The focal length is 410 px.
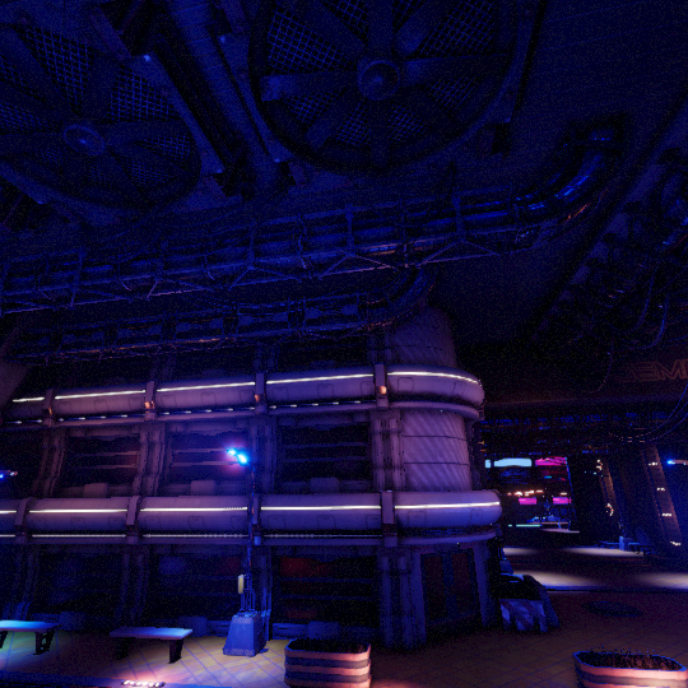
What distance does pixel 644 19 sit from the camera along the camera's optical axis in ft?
24.7

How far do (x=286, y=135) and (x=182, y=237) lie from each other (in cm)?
358

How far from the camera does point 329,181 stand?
372 inches

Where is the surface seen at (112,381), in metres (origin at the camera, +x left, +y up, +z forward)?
(10.80, -1.75, 18.75)

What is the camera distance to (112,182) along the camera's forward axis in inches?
396

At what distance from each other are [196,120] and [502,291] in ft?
45.7

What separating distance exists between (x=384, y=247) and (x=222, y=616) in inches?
568

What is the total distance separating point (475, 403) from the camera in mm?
17657

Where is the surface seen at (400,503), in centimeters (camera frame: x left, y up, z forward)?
(-192, -546, 1405)

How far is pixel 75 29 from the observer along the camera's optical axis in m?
6.17

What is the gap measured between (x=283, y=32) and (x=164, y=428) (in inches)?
603

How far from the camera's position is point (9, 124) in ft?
27.4

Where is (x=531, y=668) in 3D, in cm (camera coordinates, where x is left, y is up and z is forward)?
(-526, -911, 1172)

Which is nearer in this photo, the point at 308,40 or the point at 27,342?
the point at 308,40

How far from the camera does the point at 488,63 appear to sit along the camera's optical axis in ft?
23.4

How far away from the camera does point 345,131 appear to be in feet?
29.1

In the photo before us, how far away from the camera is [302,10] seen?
20.9 ft

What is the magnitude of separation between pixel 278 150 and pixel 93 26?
3.55m

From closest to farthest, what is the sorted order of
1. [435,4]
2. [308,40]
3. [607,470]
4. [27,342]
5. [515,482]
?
[435,4] → [308,40] → [27,342] → [607,470] → [515,482]

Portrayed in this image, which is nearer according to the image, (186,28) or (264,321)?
(186,28)

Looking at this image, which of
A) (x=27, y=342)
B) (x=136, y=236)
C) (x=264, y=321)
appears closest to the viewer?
(x=136, y=236)

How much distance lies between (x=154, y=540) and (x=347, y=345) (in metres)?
10.6

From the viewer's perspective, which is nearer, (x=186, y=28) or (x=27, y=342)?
(x=186, y=28)
